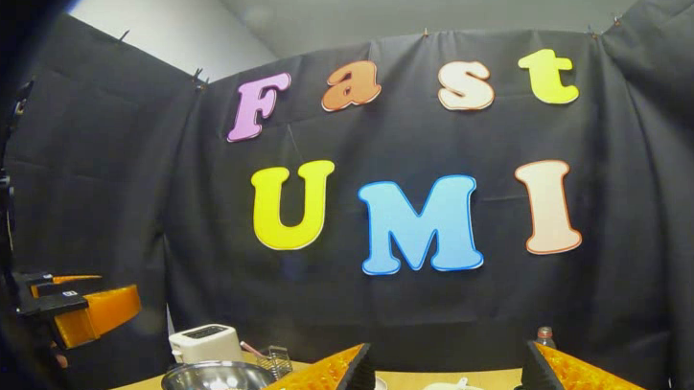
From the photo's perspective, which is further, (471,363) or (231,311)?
(231,311)

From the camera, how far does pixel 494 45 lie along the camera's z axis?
94.3 centimetres

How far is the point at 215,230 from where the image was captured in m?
1.129

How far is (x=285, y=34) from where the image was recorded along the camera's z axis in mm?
2519

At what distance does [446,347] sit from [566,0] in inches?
100.26

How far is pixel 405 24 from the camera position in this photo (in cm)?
219.8

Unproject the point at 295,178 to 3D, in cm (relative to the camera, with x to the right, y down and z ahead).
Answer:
(-17.9, -6.4, 105.4)

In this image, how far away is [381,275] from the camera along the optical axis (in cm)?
86.7

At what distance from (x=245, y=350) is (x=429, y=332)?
0.686 meters

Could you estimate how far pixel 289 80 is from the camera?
118.6 centimetres

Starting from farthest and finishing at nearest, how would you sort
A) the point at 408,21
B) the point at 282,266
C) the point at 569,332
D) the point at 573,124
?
1. the point at 408,21
2. the point at 282,266
3. the point at 573,124
4. the point at 569,332

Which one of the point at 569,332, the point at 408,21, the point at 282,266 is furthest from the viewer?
the point at 408,21

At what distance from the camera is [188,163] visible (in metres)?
1.231

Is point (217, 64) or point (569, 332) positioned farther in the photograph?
point (217, 64)

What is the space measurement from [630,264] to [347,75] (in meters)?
1.189

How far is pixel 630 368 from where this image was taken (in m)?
0.448

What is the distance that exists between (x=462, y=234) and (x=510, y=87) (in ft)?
1.916

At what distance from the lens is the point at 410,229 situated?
863 mm

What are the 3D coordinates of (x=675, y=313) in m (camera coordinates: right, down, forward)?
(0.742, 0.319, 0.355)

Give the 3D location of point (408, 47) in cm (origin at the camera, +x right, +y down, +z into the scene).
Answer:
(19.1, -64.9, 105.5)

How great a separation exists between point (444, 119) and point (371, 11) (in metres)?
1.894

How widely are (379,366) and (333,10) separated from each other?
2719 mm

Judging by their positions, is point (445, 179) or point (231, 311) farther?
point (231, 311)
